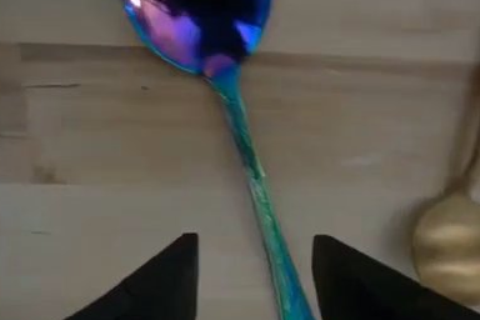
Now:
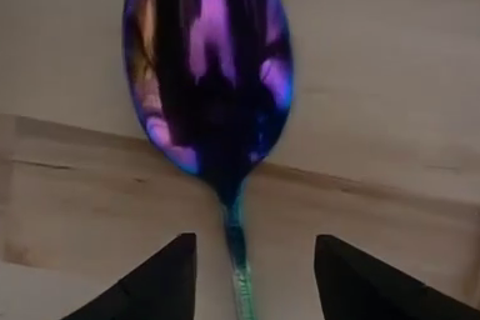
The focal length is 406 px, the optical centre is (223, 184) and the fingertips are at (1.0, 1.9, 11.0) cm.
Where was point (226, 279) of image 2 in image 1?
[238, 172]
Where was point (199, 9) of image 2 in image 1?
out of view
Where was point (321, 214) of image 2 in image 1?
[314, 94]
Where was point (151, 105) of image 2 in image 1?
[143, 9]
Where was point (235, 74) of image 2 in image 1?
out of view
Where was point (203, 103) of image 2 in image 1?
out of view
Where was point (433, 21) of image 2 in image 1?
out of view
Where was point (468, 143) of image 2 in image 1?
[445, 3]
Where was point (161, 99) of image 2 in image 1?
out of view
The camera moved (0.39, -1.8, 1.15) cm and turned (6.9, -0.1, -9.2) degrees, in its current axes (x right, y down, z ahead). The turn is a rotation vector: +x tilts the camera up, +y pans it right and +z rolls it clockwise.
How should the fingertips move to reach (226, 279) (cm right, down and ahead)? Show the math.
Same point in image 1: (238, 172)
Lens distortion: small
Corrected for the turn = (238, 172) rotated by (-6.9, 0.1, 9.2) degrees = (237, 223)
Shift in y = 223 - 279 = -56 px
Pixels from centre = 223 - 184 = 39 px
Depth = (focal length * move down - pixels from centre * move ahead) / shift = (406 * (-1.8) - 39 * 1.15) / (-56) = (-730.8 - 44.85) / (-56) = -775.65 / (-56) = 13.9 cm
Right of the camera = (x - centre x) * depth / focal length = (226 - 223) * 13.9 / 406 = 0.1 cm
Down from the camera = (y - centre y) * depth / focal length = (279 - 184) * 13.9 / 406 = 3.3 cm
From the fingertips = (right, down, depth) - fingertips = (0.1, 3.3, 13.9) - (1.0, 1.9, 11.0) = (-0.9, 1.4, 2.9) cm
Would closing now pinch that exact spot? no
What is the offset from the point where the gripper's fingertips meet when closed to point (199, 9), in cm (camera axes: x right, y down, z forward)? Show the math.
Same point in image 1: out of view, so can't triangulate
Estimated depth ~ 10.3 cm
Right of the camera = (x - centre x) * depth / focal length = (199 - 223) * 10.3 / 406 = -0.6 cm
Down from the camera = (y - centre y) * depth / focal length = (9 - 184) * 10.3 / 406 = -4.4 cm
From the fingertips = (right, down, depth) - fingertips = (-0.6, -4.4, 10.3) - (1.0, 1.9, 11.0) = (-1.6, -6.3, -0.7) cm
Would closing now pinch that exact spot? no
